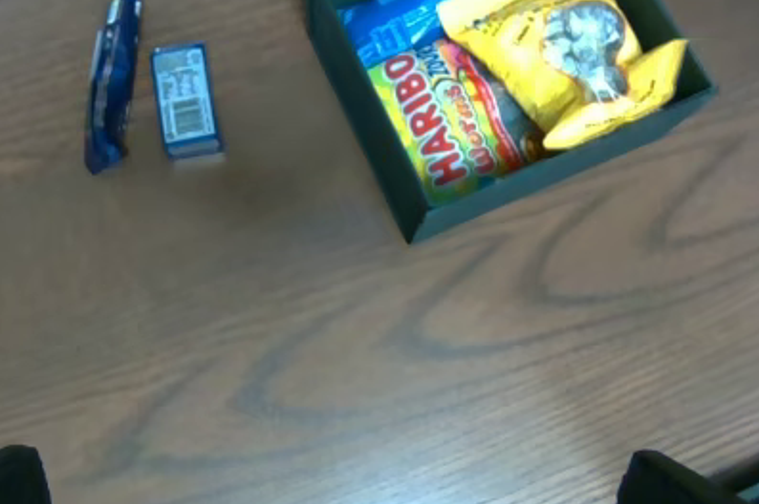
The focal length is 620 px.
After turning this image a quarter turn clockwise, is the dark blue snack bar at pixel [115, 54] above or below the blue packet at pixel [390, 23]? above
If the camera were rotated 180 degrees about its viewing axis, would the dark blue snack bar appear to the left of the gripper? no
